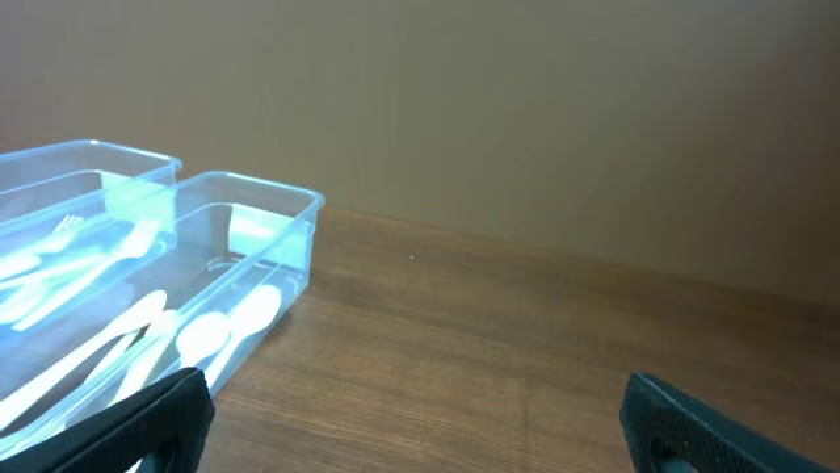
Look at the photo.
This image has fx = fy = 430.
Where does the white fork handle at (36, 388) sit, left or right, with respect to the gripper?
I'm going with left.
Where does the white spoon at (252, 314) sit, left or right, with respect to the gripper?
I'm going with left.
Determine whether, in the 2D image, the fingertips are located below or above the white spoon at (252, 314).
In the 2D image, the fingertips are below the white spoon at (252, 314).
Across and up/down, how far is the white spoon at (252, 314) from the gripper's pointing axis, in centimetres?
Aligning the claw with the white spoon at (252, 314) in the gripper's frame takes 14.6 cm to the left and 14.8 cm down.
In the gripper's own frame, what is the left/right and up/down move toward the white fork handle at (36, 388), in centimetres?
The gripper should go 25.2 cm to the left and 13.7 cm down.
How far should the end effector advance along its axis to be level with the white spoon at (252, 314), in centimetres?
Around 23.9 cm to go.
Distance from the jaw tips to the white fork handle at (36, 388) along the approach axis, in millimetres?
That'd be 139 mm.
